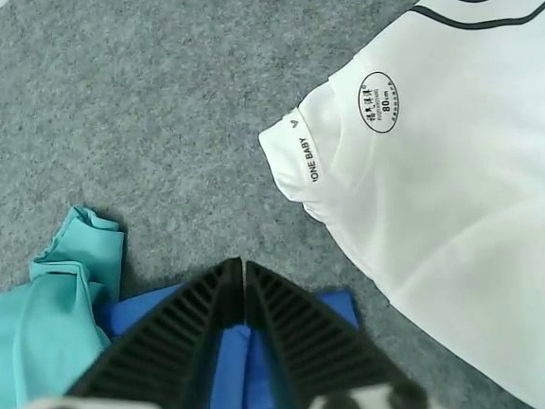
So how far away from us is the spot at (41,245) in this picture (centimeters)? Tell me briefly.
Relative to the camera, the spot at (41,245) sits at a depth of 31.5cm.

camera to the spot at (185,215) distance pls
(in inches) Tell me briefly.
The camera is separated from the spot at (185,215) by 11.0in.

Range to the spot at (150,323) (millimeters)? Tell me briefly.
The camera sees the spot at (150,323) at a depth of 101mm.

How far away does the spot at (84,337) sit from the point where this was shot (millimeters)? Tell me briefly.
The distance from the camera to the spot at (84,337) is 236mm.

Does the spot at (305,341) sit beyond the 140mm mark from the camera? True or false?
False.

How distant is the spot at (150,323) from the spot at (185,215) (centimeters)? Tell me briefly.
As the crow flies, the spot at (185,215) to the spot at (150,323) is 18.2cm.

